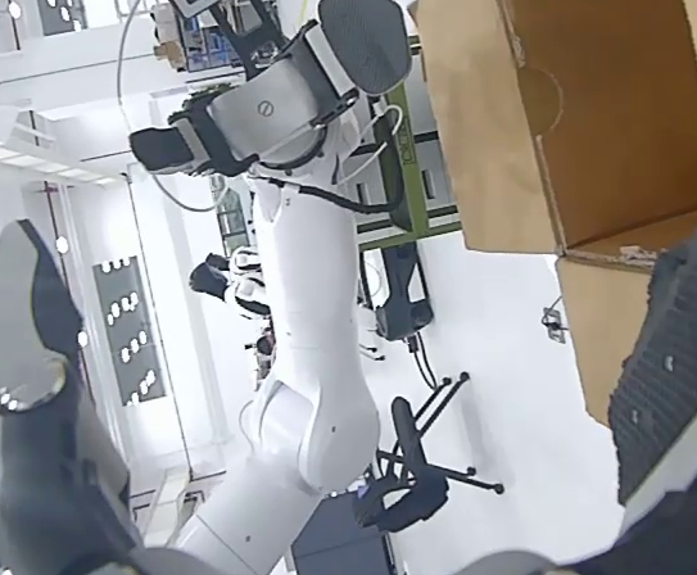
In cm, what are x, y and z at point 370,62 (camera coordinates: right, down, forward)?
(0.9, -11.4, 30.1)

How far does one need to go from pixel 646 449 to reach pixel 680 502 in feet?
0.054

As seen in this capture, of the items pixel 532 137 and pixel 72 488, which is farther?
pixel 532 137

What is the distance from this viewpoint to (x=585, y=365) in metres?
0.436

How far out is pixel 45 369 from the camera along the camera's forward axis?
0.294 feet

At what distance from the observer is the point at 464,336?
3.162 meters

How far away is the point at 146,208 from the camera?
6.860 meters

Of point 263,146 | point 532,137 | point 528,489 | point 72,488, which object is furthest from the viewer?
point 528,489

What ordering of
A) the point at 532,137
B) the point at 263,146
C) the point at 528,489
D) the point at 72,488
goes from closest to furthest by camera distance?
1. the point at 72,488
2. the point at 263,146
3. the point at 532,137
4. the point at 528,489

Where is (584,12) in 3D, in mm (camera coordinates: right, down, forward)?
(187, -218, 458)

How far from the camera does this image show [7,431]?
8.2 cm

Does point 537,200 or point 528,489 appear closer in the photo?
point 537,200

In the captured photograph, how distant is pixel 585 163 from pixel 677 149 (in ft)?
0.272

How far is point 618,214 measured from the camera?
0.452m

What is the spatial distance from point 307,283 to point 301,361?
0.073 metres

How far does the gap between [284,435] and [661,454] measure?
50.4 centimetres

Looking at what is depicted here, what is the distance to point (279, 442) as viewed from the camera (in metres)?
0.564

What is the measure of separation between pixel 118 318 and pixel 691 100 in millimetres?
7287

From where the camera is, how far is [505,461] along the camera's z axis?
2.956 meters

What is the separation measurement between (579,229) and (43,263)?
1.337ft

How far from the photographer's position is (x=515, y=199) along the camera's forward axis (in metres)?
0.478

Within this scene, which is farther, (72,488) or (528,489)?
(528,489)

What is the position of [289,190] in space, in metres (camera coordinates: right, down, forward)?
(-0.048, -0.072, 0.460)
